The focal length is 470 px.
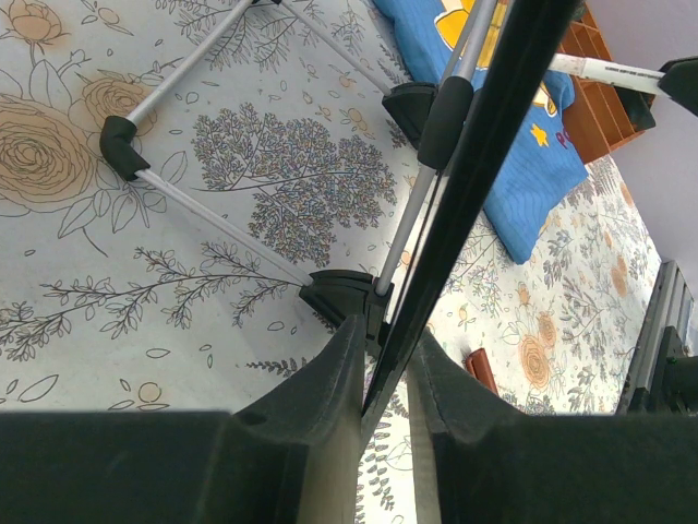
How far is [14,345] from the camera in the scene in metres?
0.15

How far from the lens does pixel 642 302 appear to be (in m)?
0.56

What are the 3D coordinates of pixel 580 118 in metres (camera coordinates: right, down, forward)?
(0.265, -0.164, 0.512)

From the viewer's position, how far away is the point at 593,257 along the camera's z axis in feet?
1.63

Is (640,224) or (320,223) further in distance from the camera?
(640,224)

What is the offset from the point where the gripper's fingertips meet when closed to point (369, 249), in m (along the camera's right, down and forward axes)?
(0.000, -0.027, 0.119)

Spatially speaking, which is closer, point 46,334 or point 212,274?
point 46,334

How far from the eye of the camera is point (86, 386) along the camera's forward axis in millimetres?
160

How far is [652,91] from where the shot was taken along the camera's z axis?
220 millimetres

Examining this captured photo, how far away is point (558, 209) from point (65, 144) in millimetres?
436

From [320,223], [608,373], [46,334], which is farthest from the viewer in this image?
[608,373]

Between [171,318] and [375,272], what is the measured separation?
116 millimetres

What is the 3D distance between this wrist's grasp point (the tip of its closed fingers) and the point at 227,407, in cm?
7.9

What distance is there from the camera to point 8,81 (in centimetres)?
17.7

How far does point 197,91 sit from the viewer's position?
228mm

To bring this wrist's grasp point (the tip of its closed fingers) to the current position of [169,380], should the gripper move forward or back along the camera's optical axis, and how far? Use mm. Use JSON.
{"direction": "forward", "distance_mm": 28}

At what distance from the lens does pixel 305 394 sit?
8.5 cm

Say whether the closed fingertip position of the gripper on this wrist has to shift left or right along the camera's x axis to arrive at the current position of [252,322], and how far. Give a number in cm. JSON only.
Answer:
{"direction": "left", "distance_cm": 5.3}

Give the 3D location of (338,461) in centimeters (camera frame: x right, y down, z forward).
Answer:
(-0.1, 2.9, 6.8)

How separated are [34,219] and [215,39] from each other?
13.1 centimetres

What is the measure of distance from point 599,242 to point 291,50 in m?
0.42

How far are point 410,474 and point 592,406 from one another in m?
0.23

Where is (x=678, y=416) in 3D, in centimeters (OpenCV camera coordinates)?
(2.4, 1.1, 3.1)

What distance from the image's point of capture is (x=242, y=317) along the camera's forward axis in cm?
20.3

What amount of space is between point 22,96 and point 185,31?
0.282ft

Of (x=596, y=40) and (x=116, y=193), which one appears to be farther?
(x=596, y=40)

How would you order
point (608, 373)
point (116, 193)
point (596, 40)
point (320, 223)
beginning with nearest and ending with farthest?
point (116, 193) → point (320, 223) → point (608, 373) → point (596, 40)
